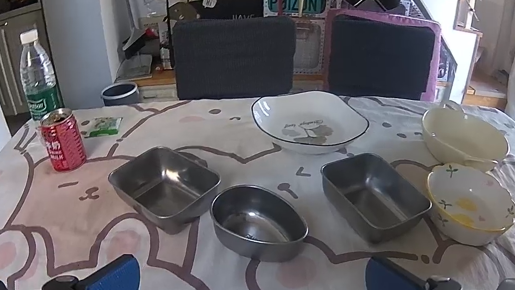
(1) quick one: does the plastic bottle seen at (35, 65) move right or left to get to the flowered bowl seen at (473, 208)?
Solution: right
(2) Which way must the flowered bowl seen at (473, 208) move to reach the red can seen at (58, 125), left or right?
Solution: left
(3) Would a person carrying the rounded steel bowl seen at (254, 223) over to the plastic bottle seen at (35, 65) have to move it toward the right or the left side of the photo?
Solution: left
(4) In the picture, would the square steel dish seen at (364, 187) be moved right or left to get to the rounded steel bowl seen at (254, 223)?
Solution: left
(5) Toward the flowered bowl seen at (473, 208), does the plastic bottle seen at (35, 65) need to move up or down in the image?
Solution: down
(6) Does the rounded steel bowl seen at (254, 223) measure under 5 cm across? True or false?
Solution: false
